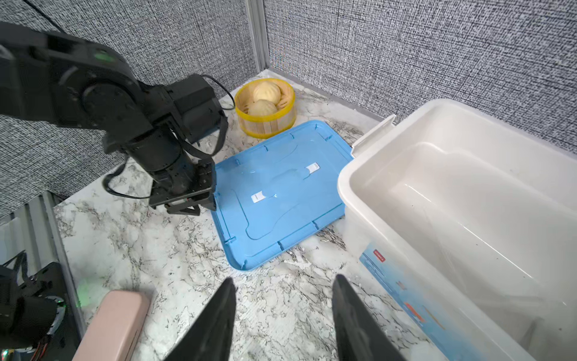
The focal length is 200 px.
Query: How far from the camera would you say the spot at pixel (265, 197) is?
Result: About 428 mm.
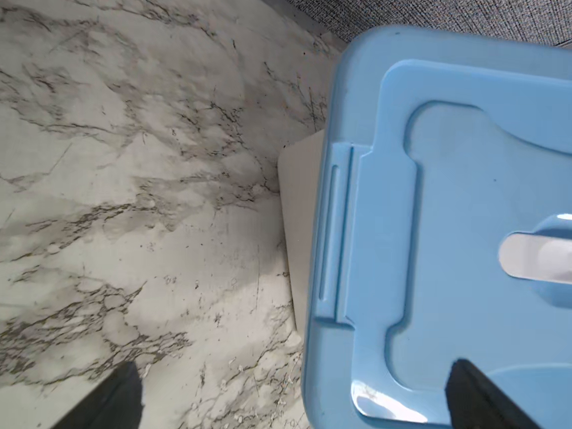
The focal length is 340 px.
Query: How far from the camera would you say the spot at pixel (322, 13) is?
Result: About 454 mm.
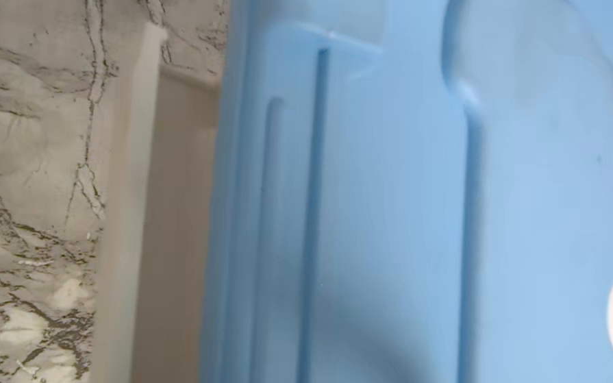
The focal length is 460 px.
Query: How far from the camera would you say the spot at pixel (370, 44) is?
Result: About 96 mm.
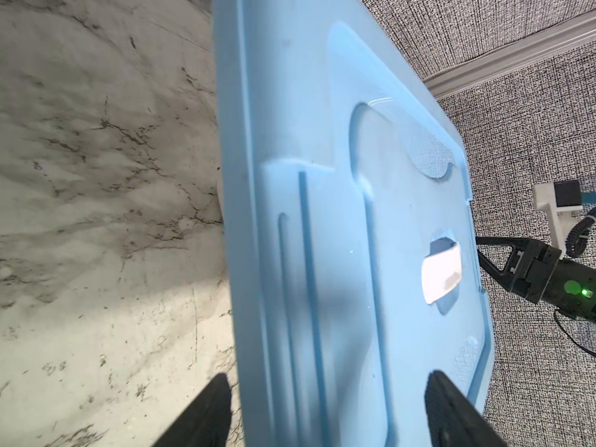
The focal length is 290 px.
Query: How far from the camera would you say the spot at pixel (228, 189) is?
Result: About 75 mm.
